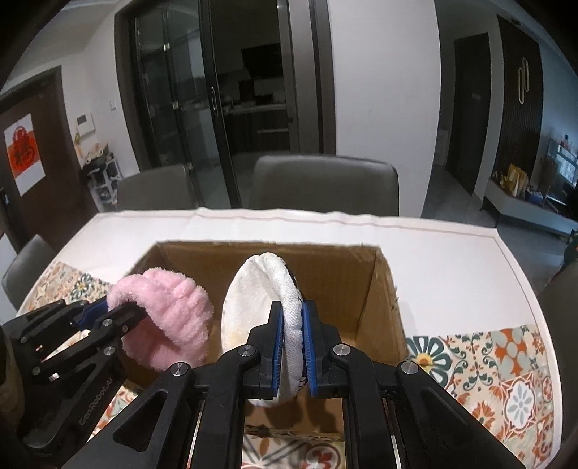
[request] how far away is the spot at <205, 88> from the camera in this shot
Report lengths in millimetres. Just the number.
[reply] 1109
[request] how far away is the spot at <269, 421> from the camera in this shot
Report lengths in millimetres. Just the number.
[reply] 191
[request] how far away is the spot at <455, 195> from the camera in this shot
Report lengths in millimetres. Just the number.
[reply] 2035
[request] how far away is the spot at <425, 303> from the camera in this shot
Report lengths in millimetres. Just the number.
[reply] 295
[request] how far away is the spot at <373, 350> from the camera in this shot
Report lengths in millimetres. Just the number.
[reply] 170
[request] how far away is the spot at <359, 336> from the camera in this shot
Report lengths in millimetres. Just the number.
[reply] 236
